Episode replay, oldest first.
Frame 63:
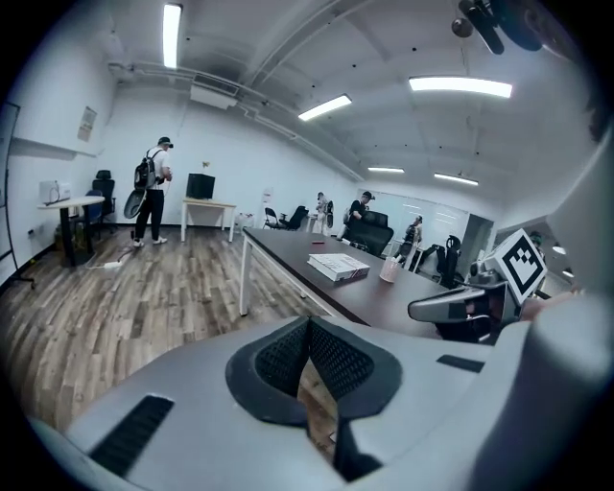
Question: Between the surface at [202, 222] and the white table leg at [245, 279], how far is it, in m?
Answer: 2.95 metres

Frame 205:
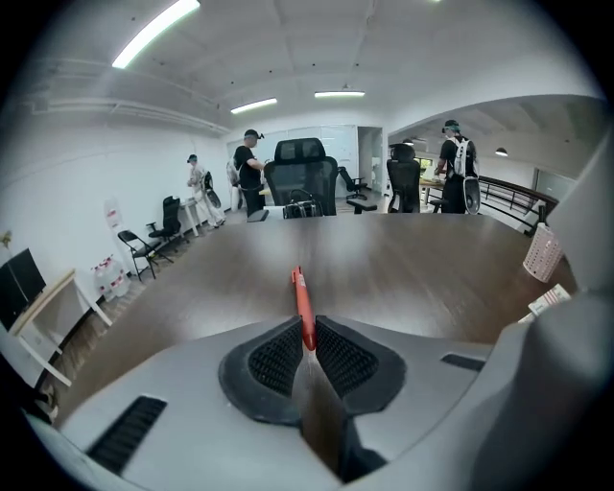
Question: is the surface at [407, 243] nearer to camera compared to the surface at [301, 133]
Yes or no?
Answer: Yes

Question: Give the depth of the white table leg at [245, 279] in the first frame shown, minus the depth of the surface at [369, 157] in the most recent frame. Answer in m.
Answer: -3.28 metres

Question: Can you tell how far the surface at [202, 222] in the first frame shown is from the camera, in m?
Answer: 3.02 metres

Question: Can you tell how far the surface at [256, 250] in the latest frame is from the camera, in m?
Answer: 0.31 metres

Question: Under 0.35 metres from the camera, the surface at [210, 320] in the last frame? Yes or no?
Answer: Yes

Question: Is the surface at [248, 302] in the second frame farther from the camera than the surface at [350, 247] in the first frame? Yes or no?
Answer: No

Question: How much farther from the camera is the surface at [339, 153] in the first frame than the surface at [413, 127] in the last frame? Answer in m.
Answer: 1.71 metres

